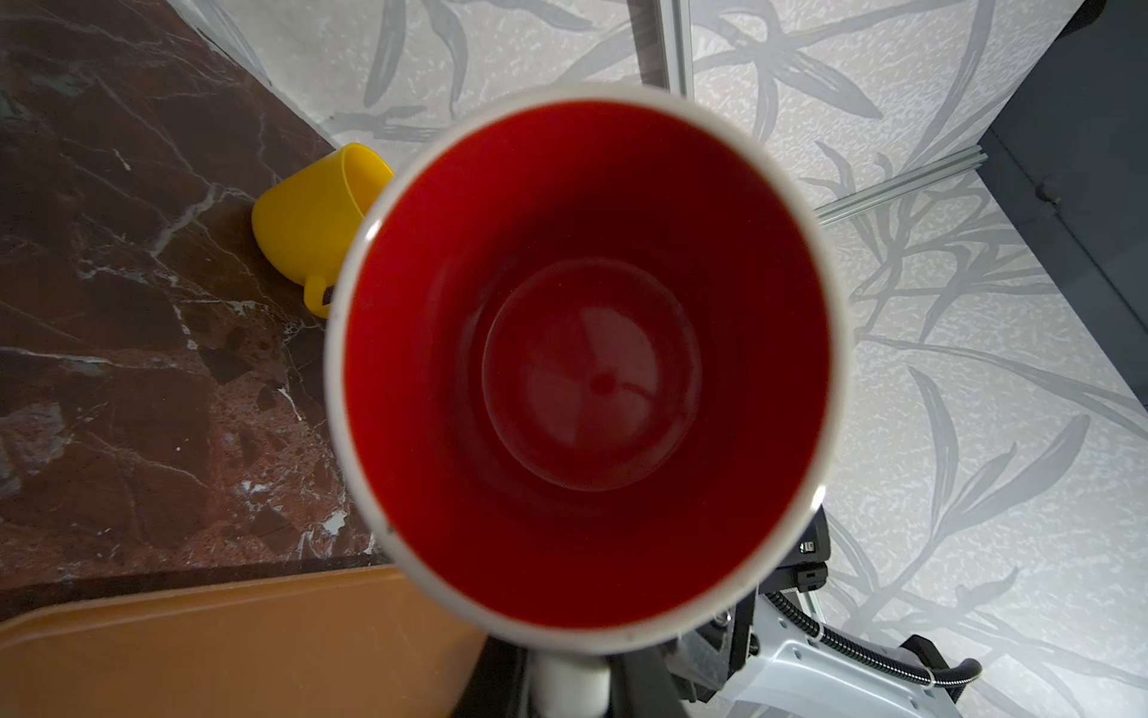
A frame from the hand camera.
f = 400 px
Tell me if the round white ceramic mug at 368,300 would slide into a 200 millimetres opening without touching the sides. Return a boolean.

True

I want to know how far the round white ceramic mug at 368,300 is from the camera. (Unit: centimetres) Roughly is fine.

About 7 centimetres.

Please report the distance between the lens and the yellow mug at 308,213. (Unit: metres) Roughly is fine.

About 0.30 metres.

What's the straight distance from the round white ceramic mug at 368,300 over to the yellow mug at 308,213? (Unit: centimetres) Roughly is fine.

About 29 centimetres.

